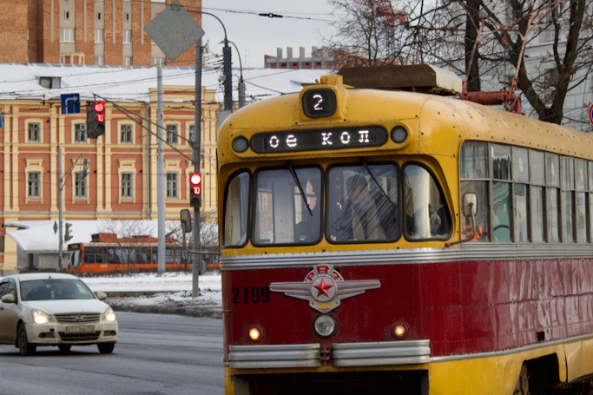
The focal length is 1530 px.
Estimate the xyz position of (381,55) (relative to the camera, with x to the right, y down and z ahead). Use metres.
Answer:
(2.12, -3.53, 38.08)

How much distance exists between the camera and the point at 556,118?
34.9 metres

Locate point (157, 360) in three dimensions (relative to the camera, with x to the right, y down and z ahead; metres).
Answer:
(-2.28, 2.68, 25.02)

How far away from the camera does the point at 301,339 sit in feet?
42.1

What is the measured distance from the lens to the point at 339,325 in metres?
12.8

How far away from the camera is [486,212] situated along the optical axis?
13675mm

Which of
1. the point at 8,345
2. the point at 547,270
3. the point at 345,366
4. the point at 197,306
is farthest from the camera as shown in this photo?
the point at 197,306

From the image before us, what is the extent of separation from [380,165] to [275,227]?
41.9 inches

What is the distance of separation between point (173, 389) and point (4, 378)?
3.45 m

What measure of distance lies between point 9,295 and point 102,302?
5.72 ft

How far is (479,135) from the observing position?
13609 millimetres

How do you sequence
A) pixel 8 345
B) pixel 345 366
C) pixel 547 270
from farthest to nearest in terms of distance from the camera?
pixel 8 345
pixel 547 270
pixel 345 366

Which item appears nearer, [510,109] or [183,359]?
[510,109]

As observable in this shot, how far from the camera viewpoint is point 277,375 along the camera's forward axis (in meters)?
13.1

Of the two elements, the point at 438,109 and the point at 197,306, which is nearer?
the point at 438,109

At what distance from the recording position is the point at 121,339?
104ft

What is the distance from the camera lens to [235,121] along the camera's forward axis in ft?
43.8

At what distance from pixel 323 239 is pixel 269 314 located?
791mm

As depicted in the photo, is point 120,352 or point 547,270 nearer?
point 547,270

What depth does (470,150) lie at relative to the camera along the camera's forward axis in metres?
13.4

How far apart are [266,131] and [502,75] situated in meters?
33.6

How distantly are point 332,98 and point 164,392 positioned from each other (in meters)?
7.31

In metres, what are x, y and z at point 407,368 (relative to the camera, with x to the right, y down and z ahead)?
(0.91, 1.41, 12.56)
